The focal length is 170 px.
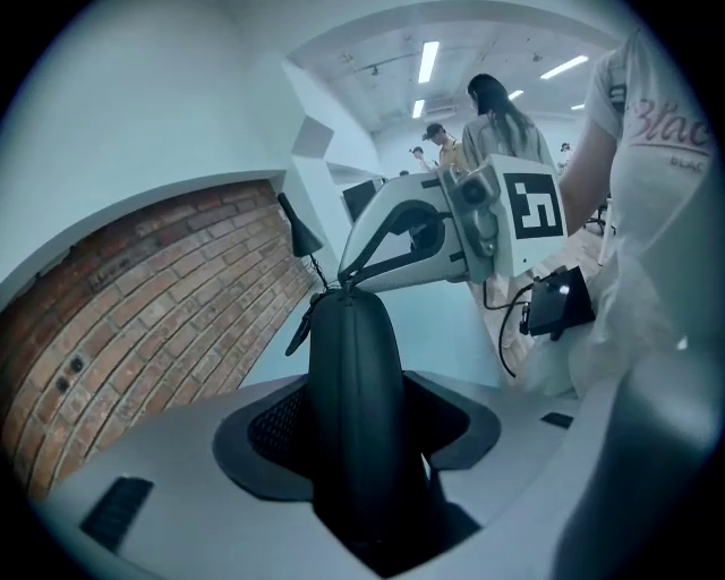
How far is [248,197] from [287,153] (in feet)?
1.03

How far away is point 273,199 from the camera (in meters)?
0.82

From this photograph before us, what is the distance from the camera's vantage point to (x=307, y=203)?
855 millimetres

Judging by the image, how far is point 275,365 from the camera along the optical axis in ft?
1.79

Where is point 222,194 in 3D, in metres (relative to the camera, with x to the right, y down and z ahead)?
(-0.567, -0.391, 0.540)

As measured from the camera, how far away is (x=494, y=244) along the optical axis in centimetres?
11.2

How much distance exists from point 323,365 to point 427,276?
3.73 inches

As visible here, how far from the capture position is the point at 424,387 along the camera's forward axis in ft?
0.28

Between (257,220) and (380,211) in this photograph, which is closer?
(380,211)

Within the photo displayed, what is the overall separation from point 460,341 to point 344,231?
99.8cm

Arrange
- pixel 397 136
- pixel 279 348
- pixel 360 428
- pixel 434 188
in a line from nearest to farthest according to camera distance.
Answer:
pixel 360 428 < pixel 434 188 < pixel 279 348 < pixel 397 136

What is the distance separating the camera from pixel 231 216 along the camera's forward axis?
1.913 feet

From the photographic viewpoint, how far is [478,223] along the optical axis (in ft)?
0.35

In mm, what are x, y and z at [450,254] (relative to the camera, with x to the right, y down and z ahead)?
(70, -27, 122)

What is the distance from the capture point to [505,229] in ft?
0.32

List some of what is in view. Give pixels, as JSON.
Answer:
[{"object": "glasses case", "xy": [357, 375]}]

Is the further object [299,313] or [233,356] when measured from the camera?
[299,313]

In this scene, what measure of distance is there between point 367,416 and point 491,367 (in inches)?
14.75
